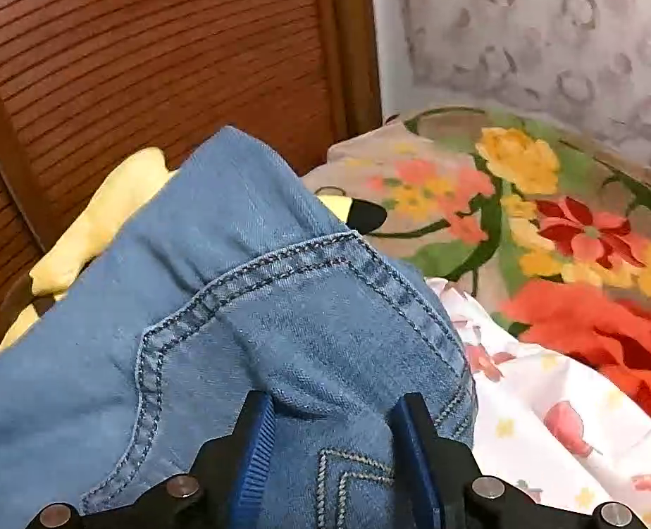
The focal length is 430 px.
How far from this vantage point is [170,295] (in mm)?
145

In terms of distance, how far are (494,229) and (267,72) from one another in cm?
48.3

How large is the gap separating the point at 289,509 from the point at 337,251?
8.0 cm

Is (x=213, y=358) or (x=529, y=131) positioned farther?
(x=529, y=131)

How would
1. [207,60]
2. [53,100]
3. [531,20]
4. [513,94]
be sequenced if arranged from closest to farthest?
[53,100] → [207,60] → [531,20] → [513,94]

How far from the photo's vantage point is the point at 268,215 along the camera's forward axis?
5.97 inches

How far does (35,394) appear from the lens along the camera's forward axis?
11.9cm

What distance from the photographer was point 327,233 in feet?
0.482

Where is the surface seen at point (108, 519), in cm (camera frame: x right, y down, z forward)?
(-4.2, 4.7, 6.7)

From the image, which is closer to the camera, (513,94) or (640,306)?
(640,306)

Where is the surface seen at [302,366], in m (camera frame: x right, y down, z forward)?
(-0.007, 0.029, 0.125)

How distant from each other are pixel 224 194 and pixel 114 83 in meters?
0.528

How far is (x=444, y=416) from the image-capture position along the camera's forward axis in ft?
0.404

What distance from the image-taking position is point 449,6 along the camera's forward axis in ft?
4.680

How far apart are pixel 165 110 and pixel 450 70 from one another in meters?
1.327

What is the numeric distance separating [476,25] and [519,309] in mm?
1326

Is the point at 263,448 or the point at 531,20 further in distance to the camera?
the point at 531,20

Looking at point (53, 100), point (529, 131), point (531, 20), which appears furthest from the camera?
point (531, 20)

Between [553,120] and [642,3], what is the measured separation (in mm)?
584

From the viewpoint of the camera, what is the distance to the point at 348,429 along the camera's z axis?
0.113 meters

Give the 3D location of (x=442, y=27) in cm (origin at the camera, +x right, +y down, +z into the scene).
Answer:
(44.3, -92.1, 150.4)

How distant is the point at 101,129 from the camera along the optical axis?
0.560 meters

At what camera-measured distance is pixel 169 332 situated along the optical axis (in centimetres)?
13.9
